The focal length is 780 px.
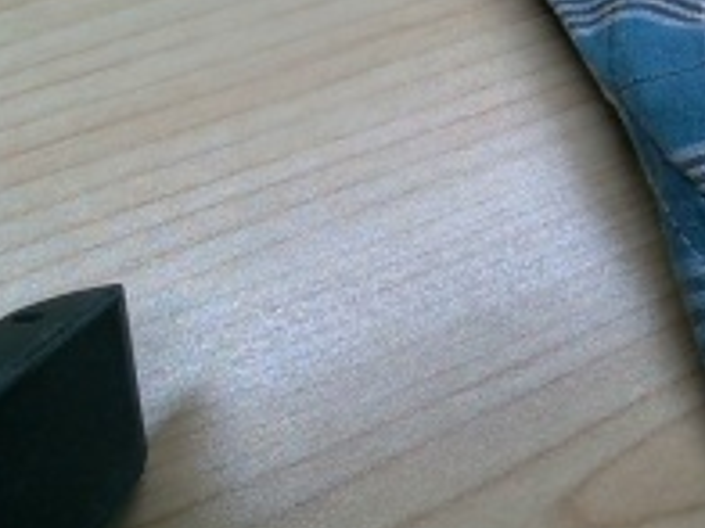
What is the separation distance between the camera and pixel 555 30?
124 mm

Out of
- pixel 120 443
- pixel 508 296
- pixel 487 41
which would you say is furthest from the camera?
pixel 487 41

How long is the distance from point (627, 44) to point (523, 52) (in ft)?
0.092

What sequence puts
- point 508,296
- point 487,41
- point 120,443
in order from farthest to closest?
point 487,41 > point 508,296 > point 120,443

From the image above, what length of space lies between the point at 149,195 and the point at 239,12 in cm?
3.7

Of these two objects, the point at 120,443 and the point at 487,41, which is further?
the point at 487,41

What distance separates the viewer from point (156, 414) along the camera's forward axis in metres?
0.102

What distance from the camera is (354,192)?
0.114m

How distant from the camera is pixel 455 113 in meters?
0.119

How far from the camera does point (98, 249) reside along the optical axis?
113 mm

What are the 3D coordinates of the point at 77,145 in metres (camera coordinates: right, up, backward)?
(-0.041, 0.018, -0.122)

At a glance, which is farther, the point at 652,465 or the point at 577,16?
the point at 577,16

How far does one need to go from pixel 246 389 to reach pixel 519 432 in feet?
0.115

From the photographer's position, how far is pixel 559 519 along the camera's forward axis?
9.0 cm

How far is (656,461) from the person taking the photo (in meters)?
0.092

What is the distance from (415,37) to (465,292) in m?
0.046

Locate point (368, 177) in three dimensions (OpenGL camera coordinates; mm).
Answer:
(3, 13, -115)

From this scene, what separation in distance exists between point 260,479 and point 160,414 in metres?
0.016

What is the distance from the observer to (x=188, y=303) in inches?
4.25

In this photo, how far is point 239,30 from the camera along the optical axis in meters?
0.130

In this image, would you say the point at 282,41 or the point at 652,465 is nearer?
the point at 652,465

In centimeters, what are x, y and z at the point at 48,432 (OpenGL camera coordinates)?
(-2.6, -1.5, -7.1)

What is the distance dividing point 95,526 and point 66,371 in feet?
0.052
